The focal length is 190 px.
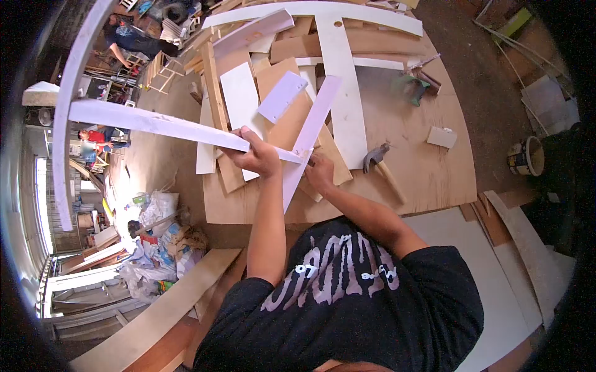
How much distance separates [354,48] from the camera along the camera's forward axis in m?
0.584

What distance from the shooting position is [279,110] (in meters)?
0.648

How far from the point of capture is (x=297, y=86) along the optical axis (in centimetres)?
63.4

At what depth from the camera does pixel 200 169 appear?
0.850m

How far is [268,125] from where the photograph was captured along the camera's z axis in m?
0.683

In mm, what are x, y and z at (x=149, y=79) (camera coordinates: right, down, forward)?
(-2016, -1374, 1754)

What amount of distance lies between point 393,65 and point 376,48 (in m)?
0.096

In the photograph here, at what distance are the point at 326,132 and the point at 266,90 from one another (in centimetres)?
30.3

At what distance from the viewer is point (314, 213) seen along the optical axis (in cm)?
71.4

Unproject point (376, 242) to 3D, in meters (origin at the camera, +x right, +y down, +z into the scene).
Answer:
(0.190, 0.149, 0.401)

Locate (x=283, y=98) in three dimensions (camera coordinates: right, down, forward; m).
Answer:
(-0.043, -0.288, 0.638)

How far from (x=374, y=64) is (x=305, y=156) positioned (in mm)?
457

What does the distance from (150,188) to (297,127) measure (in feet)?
9.072

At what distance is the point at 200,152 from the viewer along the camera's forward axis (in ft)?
2.799

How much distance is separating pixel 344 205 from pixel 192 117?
7.545 ft

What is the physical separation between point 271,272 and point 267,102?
575mm

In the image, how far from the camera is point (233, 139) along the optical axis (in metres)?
0.313

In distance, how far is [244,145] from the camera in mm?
337

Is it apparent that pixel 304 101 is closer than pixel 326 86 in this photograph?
No
